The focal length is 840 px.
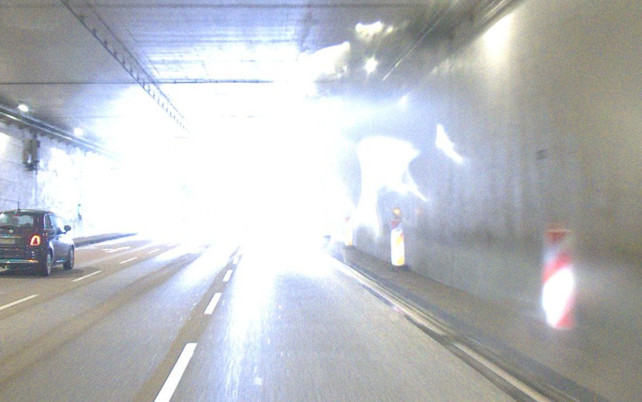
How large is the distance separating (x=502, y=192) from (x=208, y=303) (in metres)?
4.89

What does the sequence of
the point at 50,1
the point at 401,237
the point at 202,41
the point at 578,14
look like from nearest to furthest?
the point at 578,14 → the point at 50,1 → the point at 202,41 → the point at 401,237

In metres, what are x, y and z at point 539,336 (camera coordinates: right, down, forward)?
(2.30, 1.36, 8.95)

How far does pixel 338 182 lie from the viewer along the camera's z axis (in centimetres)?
3998

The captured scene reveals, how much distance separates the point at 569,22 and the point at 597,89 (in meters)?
1.19

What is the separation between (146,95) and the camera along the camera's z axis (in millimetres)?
27599

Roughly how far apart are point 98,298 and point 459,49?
7.62m

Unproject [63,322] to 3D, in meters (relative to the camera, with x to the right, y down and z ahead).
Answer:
(-3.51, 1.57, 11.26)

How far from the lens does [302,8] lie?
53.1 feet

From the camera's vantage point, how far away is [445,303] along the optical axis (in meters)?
12.5

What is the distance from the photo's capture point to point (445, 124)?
54.4 ft

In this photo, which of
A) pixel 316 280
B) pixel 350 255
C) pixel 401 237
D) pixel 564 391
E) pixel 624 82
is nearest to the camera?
pixel 564 391

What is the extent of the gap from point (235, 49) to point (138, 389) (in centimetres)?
1395

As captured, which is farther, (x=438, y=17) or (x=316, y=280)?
(x=316, y=280)

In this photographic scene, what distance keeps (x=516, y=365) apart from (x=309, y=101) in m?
23.0

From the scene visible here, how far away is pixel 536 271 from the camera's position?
447 inches

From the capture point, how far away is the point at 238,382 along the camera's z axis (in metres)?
7.34

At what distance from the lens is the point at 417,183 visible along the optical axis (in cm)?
1981

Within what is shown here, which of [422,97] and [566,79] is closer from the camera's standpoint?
[566,79]

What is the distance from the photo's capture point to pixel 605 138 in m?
9.04

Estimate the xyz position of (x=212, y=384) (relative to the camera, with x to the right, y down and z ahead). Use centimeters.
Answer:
(-96, 153, 732)

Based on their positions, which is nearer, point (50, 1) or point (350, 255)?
point (50, 1)

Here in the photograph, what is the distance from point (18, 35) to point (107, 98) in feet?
33.4
